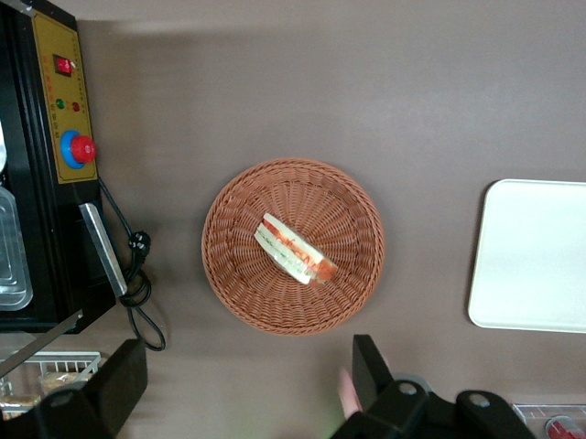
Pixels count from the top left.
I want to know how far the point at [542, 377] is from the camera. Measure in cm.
65.2cm.
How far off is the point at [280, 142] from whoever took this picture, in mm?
Estimated at 592mm.
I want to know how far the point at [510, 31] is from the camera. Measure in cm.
About 54.5cm.
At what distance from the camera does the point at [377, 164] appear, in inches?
Depth: 23.3in.
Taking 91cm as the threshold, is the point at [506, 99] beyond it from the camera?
No.
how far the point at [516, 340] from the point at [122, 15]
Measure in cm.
I get 87.5cm.
